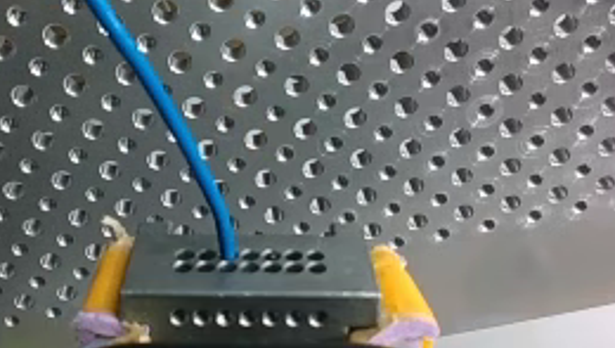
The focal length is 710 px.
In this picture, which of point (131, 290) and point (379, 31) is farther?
point (379, 31)

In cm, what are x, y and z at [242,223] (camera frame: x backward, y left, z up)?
(-30.6, 2.8, -2.2)

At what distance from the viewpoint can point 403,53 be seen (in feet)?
0.894

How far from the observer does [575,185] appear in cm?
31.8

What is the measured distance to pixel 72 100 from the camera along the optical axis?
0.260 metres

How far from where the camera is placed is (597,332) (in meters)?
0.394

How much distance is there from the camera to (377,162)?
29.7 cm

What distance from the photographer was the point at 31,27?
0.242 metres

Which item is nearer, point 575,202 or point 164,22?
point 164,22

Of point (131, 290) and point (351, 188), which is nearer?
point (131, 290)

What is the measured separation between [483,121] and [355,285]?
19.1cm

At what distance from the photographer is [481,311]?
358 millimetres

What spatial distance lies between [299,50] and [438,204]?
99 mm

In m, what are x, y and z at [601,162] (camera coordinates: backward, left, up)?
(-0.313, -0.123, 0.005)

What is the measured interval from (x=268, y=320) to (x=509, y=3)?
18.8 cm

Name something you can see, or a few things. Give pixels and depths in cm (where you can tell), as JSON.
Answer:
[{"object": "blue cable", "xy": [119, 36]}, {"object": "dark perforated connector block", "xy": [251, 285], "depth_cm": 11.4}]

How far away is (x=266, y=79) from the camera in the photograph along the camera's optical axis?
267 mm

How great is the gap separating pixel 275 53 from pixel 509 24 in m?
0.086
